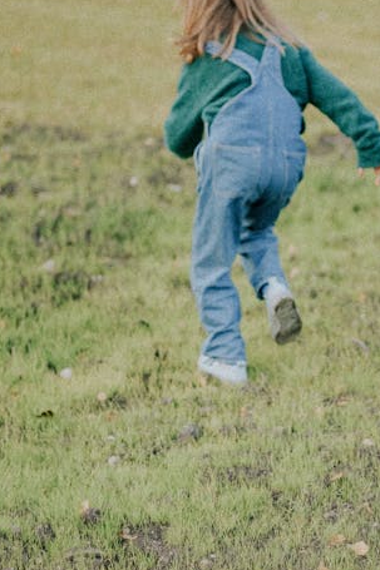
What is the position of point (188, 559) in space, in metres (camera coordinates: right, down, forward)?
(0.00, 0.86, 3.71)

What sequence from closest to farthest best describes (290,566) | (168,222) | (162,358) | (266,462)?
1. (290,566)
2. (266,462)
3. (162,358)
4. (168,222)

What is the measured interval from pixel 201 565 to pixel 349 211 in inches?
165

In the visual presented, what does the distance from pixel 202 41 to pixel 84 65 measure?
6424 mm

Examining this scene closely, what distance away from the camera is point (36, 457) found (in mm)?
4438

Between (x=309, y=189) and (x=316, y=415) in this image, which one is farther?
(x=309, y=189)

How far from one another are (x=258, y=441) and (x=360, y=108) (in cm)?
162

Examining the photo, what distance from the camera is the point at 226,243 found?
16.4 feet

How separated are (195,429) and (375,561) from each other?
1149 mm

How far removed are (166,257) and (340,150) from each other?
8.80 ft

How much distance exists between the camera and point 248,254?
5261mm

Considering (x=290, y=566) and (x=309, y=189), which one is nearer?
(x=290, y=566)

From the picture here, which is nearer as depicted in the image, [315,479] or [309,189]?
[315,479]

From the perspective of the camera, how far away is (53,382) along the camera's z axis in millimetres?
5083

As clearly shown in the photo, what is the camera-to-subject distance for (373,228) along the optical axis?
23.5 ft

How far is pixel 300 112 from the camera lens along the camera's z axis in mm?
5109

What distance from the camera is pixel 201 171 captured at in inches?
196

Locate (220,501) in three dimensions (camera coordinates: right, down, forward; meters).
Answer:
(0.10, 0.74, 4.03)

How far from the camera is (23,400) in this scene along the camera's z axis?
493 cm

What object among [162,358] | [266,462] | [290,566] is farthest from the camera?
[162,358]

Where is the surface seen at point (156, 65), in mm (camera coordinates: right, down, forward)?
(-312, -2059, 11221)

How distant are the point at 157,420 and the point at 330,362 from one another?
915 millimetres

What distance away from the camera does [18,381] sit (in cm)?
514
